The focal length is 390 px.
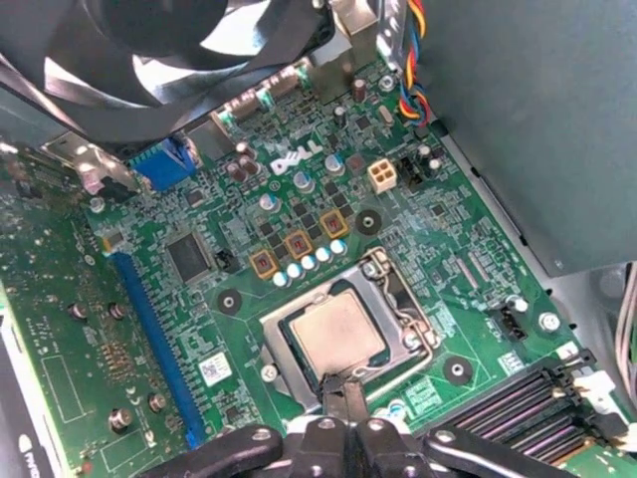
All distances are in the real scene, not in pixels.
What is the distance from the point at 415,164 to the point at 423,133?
0.018m

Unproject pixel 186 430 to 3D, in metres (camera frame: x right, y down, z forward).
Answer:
(-0.056, 0.080, 0.167)

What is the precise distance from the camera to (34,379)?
11.6 cm

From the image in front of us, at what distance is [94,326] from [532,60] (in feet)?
0.580

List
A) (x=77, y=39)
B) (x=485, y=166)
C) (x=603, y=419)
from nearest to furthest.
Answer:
(x=77, y=39) → (x=603, y=419) → (x=485, y=166)

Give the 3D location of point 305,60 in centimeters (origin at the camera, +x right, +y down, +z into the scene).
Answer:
(-0.7, -8.9, 18.9)

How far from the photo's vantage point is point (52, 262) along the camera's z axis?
0.147m

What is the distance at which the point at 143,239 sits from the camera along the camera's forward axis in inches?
7.87

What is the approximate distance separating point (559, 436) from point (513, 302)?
5.5 cm

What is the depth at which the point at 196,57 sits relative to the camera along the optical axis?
0.138m

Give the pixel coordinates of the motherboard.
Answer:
(428, 250)

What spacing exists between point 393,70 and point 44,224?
17.3cm

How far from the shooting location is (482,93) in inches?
6.02

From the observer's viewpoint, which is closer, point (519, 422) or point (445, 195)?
point (519, 422)

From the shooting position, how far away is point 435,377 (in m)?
0.171

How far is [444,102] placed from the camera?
18.6 cm

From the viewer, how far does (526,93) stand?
0.129m

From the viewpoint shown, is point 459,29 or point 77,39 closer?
point 77,39
